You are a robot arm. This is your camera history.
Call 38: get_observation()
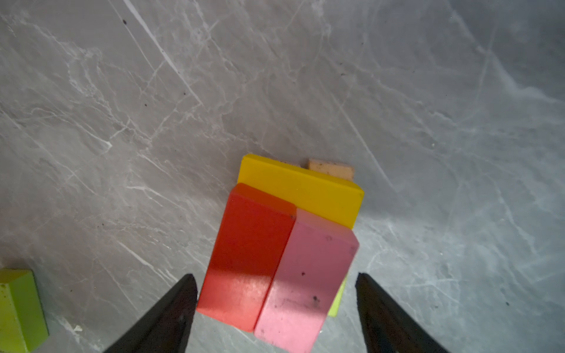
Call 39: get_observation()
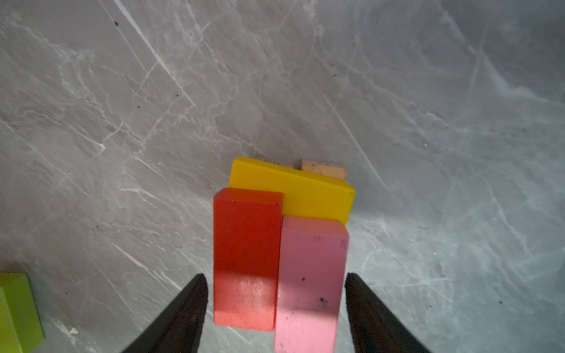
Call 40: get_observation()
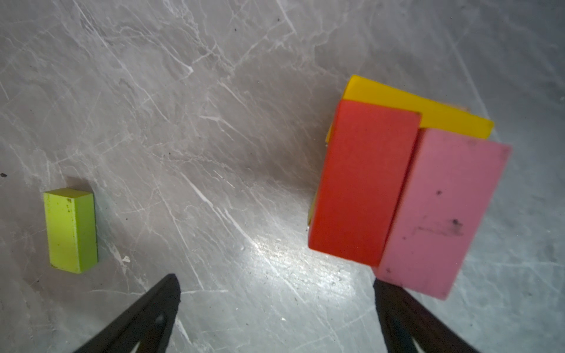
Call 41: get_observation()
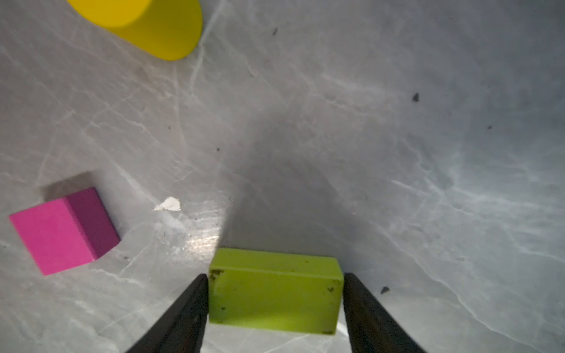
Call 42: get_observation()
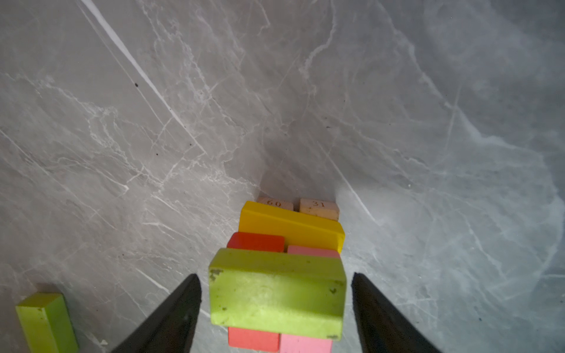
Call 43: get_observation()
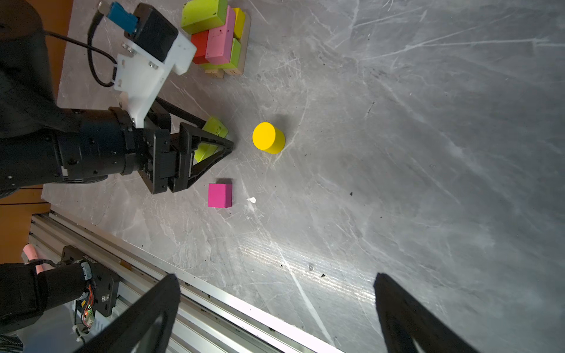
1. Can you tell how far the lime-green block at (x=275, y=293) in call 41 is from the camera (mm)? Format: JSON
{"value_mm": 87}
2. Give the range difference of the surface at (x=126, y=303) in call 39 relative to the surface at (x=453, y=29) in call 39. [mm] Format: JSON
{"value_mm": 51}
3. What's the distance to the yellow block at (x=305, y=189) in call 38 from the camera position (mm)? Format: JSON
{"value_mm": 95}
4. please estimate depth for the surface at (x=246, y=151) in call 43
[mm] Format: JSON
{"value_mm": 271}
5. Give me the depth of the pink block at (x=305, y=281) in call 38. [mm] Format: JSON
{"value_mm": 87}
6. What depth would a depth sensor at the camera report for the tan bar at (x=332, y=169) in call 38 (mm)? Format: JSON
{"value_mm": 108}
